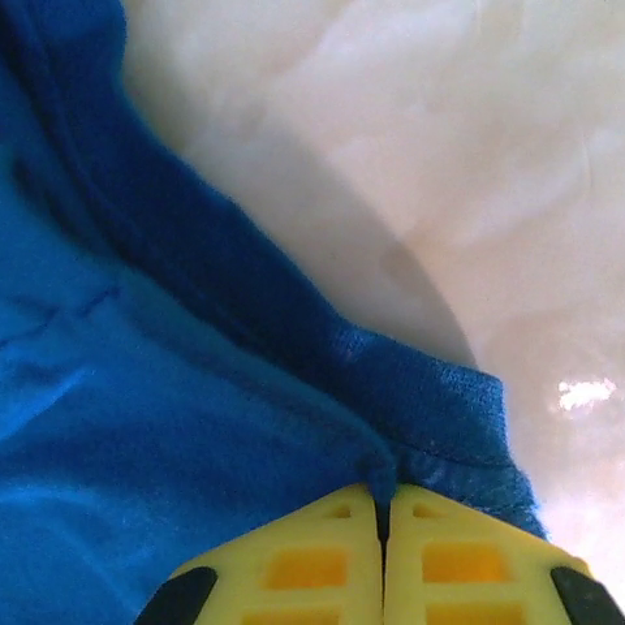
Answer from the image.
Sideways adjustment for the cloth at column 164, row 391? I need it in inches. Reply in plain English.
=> With respect to the gripper tips, the lateral displacement of the cloth at column 164, row 391 is 1.6 inches left.
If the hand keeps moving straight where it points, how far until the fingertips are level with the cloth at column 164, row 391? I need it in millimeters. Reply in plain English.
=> Looking down the gripper's axis, the fingertips are behind the cloth at column 164, row 391 by 13 millimeters.
